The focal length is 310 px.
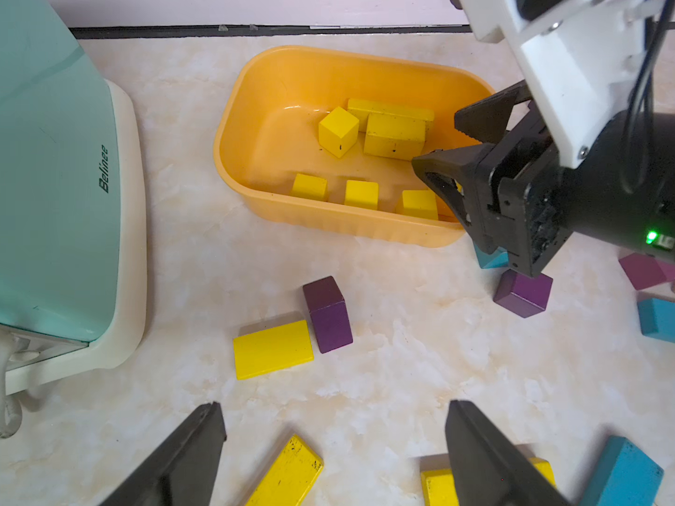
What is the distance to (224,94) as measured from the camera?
0.36 m

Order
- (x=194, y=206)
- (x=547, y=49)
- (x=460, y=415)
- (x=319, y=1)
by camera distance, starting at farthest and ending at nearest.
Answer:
(x=319, y=1)
(x=194, y=206)
(x=547, y=49)
(x=460, y=415)

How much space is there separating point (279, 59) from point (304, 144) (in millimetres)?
78

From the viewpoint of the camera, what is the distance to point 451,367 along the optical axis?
0.26 m

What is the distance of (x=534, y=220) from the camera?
0.15 metres

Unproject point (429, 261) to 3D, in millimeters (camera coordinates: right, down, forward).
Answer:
(87, 7, 297)

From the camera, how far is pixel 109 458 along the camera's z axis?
0.23 meters

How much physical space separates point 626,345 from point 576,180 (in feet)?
0.71

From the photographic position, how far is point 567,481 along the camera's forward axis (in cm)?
23.8

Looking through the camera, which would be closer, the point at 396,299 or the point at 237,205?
the point at 396,299

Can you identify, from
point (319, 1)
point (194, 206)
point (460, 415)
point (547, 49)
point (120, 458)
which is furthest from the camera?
point (319, 1)

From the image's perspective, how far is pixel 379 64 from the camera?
299mm

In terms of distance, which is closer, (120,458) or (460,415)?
(460,415)

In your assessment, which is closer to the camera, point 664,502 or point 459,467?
point 459,467

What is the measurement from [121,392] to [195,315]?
0.07 meters

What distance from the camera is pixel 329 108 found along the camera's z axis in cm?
34.7

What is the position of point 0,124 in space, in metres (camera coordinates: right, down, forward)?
(-0.183, -0.065, 0.164)

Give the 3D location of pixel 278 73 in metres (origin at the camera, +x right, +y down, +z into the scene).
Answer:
(-0.060, -0.171, 0.313)

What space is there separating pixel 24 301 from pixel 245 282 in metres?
0.14

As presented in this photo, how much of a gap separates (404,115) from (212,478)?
1.037 ft

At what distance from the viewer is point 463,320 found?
27.8cm

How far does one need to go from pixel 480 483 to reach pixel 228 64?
0.44m

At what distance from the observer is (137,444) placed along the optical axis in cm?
23.4
